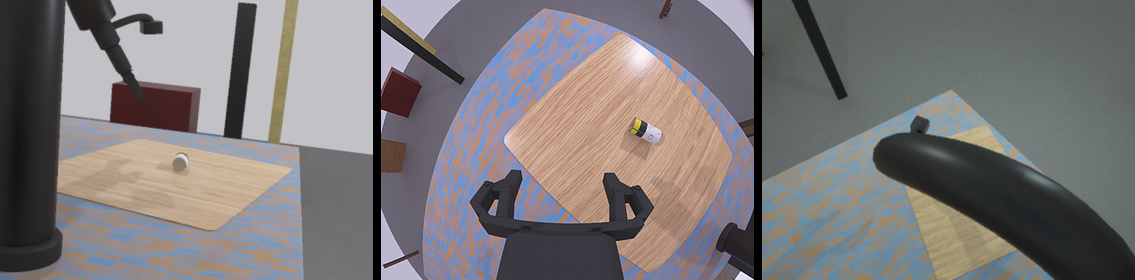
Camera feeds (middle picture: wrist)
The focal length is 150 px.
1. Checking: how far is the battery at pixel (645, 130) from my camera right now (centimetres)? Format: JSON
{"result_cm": 19.8}
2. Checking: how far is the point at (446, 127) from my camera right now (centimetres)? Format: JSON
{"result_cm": 114.0}
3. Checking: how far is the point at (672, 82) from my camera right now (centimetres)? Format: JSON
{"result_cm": 22.9}
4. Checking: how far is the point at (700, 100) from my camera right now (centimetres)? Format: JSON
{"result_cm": 22.1}
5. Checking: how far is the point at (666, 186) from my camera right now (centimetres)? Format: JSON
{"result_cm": 20.6}
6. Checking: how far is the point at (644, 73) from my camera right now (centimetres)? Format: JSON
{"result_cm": 23.6}
